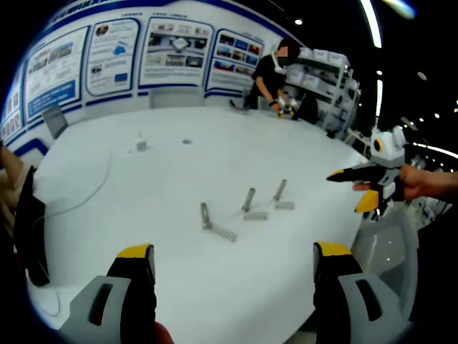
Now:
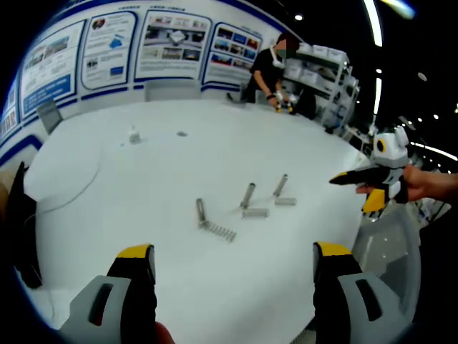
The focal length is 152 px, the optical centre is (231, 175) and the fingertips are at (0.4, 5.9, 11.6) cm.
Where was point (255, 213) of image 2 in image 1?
[255, 216]
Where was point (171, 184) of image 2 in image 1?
[177, 189]
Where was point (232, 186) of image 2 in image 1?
[234, 191]
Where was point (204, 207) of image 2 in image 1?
[208, 210]
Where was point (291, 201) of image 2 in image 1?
[290, 205]
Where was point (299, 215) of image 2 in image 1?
[298, 218]
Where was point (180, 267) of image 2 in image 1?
[185, 265]
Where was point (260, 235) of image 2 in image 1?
[260, 236]
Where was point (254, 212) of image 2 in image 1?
[255, 215]
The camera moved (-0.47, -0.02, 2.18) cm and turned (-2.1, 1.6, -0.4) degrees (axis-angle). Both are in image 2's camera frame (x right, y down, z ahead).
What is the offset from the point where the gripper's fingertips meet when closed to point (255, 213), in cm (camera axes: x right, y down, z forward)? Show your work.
Same point in image 1: (255, 216)
Lens distortion: small
Corrected for the turn = (255, 216) rotated by (2.1, -1.6, 0.4) degrees = (250, 210)
Parallax in x = 250 - 255 = -5 px, too small to triangulate
Estimated depth ~ 28.2 cm
Right of the camera ~ 4.5 cm
Down from the camera ~ 7.4 cm
From the fingertips = (right, down, depth) - fingertips = (4.5, 7.4, 28.2) - (0.4, 5.9, 11.6) = (4.1, 1.5, 16.6) cm
Between the fingers? no
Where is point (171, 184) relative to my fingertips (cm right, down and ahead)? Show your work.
Same point in image 1: (177, 189)
Lens distortion: small
Corrected for the turn = (177, 189) rotated by (2.1, -1.6, 0.4) degrees = (172, 183)
Parallax in x = 172 - 171 = 1 px, too small to triangulate
Estimated depth ~ 30.3 cm
Right of the camera ~ -12.7 cm
Down from the camera ~ 1.9 cm
From the fingertips = (right, down, depth) - fingertips = (-12.7, 1.9, 30.3) - (0.4, 5.9, 11.6) = (-13.1, -4.0, 18.7) cm
Between the fingers? no
